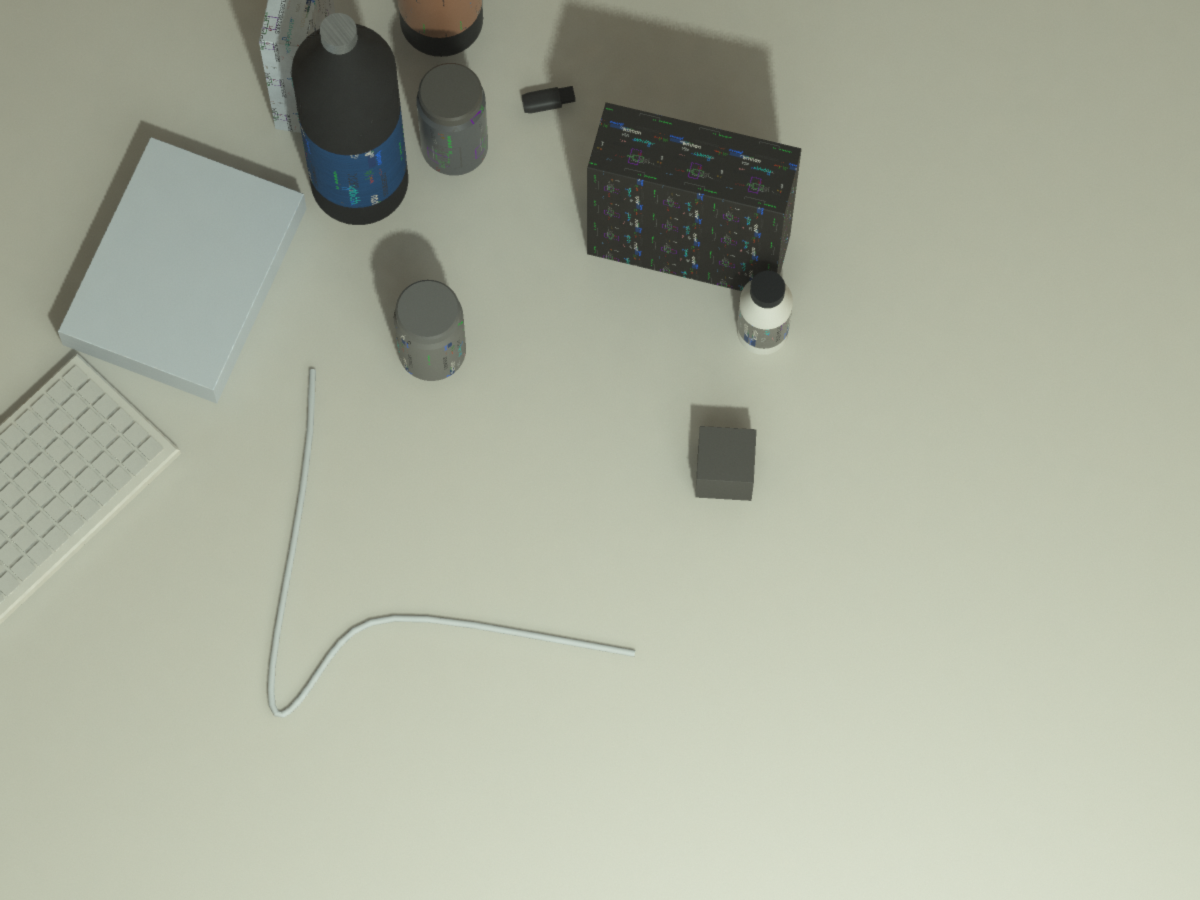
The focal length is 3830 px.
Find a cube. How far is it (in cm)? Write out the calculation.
Location: (725, 463)
Opposite edges: (723, 498), (728, 428)
Apparent size = √((728 - 723)² + (498 - 428)²) = 70 px
Real size ≈ 6.1 cm
Distance = focal length · real size / apparent size = 3830 · 6.1 / 70 = 333.8 cm
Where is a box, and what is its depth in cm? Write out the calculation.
Location: (689, 198)
Opposite edges: (587, 176), (791, 224)
Apparent size = √((791 - 587)² + (224 - 176)²) = 210 px
Real size ≈ 17.8 cm
Distance = focal length · real size / apparent size = 3830 · 17.8 / 210 = 324.6 cm
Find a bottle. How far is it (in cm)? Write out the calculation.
Location: (351, 121)
Opposite edges: (300, 124), (401, 113)
Apparent size = √((401 - 300)² + (124 - 113)²) = 102 px
Real size ≈ 8.7 cm
Distance = focal length · real size / apparent size = 3830 · 8.7 / 102 = 326.7 cm
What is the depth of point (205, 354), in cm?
333.7
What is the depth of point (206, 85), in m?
3.461
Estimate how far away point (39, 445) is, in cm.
333.0
